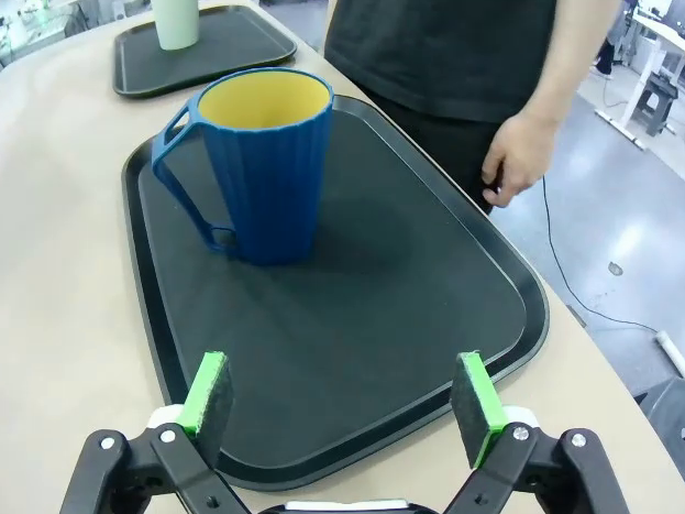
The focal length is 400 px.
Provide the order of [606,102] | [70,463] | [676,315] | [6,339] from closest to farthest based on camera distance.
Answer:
[70,463] < [6,339] < [676,315] < [606,102]

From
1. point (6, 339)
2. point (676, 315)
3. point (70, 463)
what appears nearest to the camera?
point (70, 463)

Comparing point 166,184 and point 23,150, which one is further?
point 23,150

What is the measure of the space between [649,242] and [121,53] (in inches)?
80.45

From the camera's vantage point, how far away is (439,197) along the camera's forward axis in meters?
0.343

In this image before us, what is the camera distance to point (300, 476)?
0.621 feet

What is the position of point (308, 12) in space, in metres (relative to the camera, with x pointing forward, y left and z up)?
(2.987, 0.295, 2.107)

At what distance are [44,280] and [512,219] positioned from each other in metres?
1.546

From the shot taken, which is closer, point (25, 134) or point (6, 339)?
point (6, 339)

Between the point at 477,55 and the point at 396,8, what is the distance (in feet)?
0.364

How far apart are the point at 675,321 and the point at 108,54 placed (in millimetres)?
1993

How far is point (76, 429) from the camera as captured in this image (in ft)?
0.652

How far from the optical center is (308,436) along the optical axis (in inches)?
8.33

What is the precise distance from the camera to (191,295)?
0.872 ft

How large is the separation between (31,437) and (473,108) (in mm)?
534

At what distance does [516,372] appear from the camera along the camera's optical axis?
0.247m

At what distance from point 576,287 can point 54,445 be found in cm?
152.0

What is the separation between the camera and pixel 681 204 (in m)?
1.685

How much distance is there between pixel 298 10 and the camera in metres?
3.040

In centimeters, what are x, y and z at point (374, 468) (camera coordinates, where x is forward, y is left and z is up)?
(20.6, -1.8, -12.1)

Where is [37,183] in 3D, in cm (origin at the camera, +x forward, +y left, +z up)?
(34.0, 33.3, 8.2)

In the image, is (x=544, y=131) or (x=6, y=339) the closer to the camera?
(x=6, y=339)

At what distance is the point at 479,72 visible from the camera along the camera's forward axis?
1.337 ft
